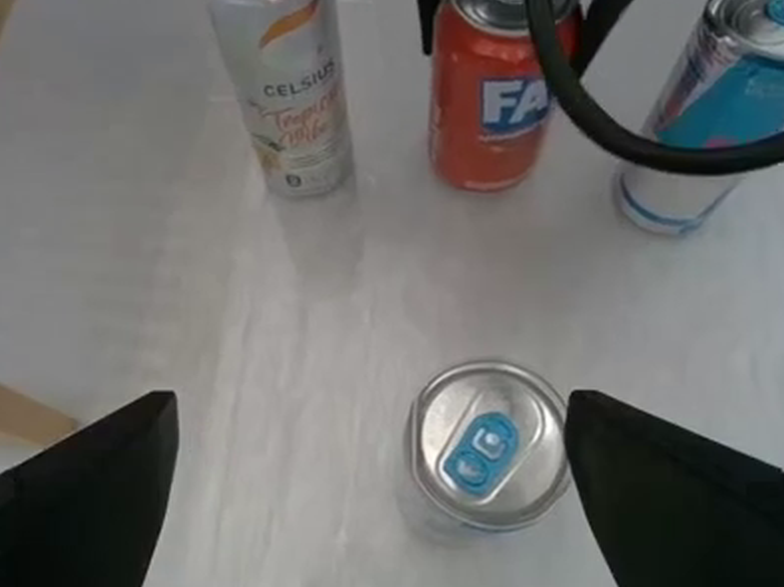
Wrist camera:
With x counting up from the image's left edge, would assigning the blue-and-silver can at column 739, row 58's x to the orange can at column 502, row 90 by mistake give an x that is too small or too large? too large
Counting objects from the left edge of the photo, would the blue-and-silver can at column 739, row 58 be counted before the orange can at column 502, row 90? no
